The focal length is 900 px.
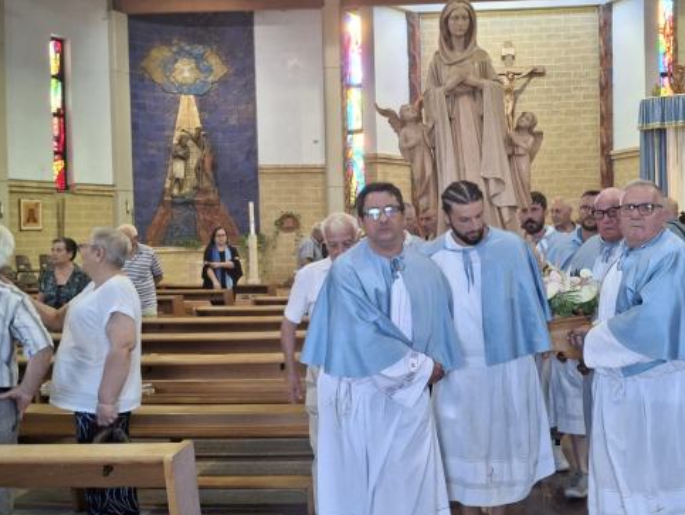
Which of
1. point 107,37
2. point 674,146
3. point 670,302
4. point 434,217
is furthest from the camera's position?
point 107,37

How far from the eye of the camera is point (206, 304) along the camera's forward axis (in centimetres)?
928

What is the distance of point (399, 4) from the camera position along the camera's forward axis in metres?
16.2

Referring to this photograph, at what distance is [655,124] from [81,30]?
10.3 m

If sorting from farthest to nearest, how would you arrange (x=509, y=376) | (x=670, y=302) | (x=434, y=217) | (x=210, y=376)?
(x=434, y=217), (x=210, y=376), (x=509, y=376), (x=670, y=302)

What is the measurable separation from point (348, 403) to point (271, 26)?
15.8 metres

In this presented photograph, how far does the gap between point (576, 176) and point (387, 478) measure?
17.0 meters

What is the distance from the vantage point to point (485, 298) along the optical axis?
3.74 m

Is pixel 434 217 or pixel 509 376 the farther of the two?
pixel 434 217

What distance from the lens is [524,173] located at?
6971 millimetres

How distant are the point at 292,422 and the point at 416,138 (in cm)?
277

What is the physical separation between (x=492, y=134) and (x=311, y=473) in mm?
2996

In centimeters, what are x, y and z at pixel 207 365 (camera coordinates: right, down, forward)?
(-73, 59, 511)

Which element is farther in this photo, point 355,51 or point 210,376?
point 355,51

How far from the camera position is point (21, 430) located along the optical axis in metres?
5.10

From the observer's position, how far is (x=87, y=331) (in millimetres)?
4079

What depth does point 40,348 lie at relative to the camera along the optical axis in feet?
11.9

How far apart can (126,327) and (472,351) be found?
147 centimetres

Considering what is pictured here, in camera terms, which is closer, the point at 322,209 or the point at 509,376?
the point at 509,376

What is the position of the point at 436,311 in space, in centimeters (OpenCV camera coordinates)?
(36, 21, 346)

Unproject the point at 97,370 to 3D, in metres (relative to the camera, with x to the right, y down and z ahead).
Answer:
(-1.06, 0.49, 4.11)

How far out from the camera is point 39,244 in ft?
49.7

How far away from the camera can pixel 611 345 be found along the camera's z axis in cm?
330
